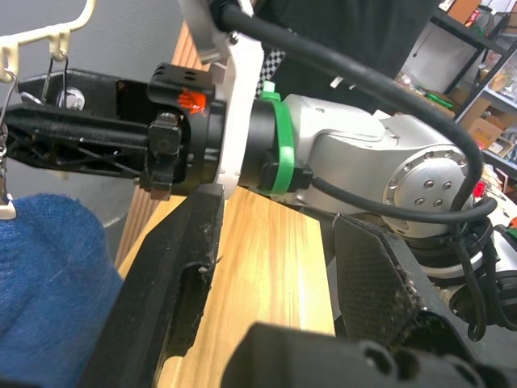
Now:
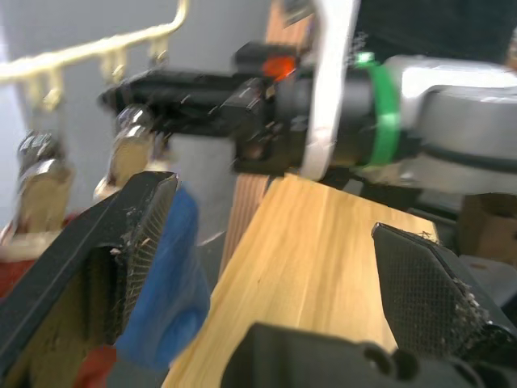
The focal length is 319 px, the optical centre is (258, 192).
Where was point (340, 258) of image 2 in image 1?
[237, 253]
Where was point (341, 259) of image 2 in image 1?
[238, 255]
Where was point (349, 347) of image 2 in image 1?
on the gripper
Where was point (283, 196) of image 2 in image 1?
hidden
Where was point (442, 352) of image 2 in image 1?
on the gripper
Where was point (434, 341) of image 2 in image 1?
on the gripper
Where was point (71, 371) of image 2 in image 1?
on the gripper
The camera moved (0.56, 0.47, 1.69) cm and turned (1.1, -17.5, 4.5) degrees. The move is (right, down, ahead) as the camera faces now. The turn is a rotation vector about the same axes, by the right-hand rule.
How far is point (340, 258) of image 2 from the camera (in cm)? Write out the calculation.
Same point in image 1: (237, 253)
Lens distortion: small
Without the rotation = (237, 253) rotated by (-1.1, 17.5, -4.5) degrees = (341, 259)
Disparity in x = 341 − 340 = 1 px, too small to triangulate
Depth ≈ 38.4 cm
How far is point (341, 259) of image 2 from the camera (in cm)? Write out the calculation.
Same point in image 1: (238, 255)
Lens distortion: small
Without the rotation = (238, 255) rotated by (-1.1, 17.5, -4.5) degrees = (343, 261)
Disparity in x = 343 − 341 = 2 px, too small to triangulate
Depth ≈ 38.3 cm
